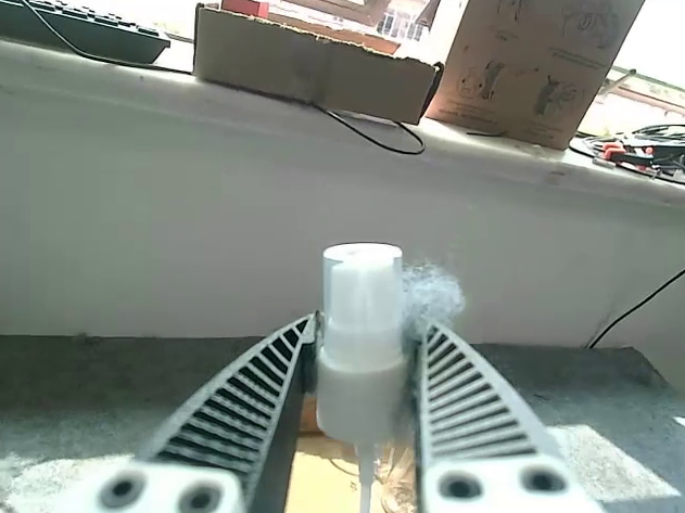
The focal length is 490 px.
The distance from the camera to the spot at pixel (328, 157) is forty-five centimetres.
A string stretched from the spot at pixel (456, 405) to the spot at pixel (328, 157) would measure thirty-seven centimetres.
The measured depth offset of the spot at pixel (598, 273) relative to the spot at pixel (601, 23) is eighteen centimetres.
